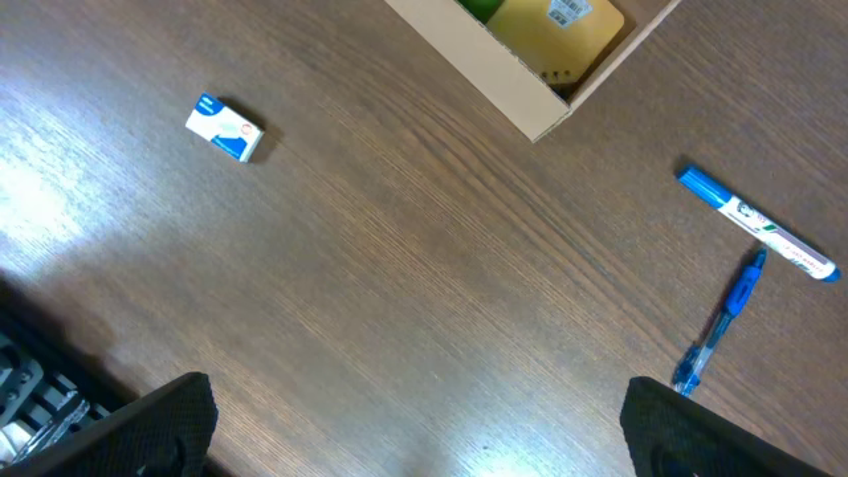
Would you say the blue pen @ (693, 363) is left or right of the gripper? Right.
Ignoring left-right and up-down, how far ahead of the fingers along the gripper's pointing direction is the blue-capped marker @ (708, 190)? About 23.5cm.
How far in front of the end effector tip, along its axis, is the blue pen @ (693, 363)? About 19.4cm.
To get my fingers lined up with the blue-capped marker @ (708, 190), which way and how far do I move sideways? Right by 21.4cm.
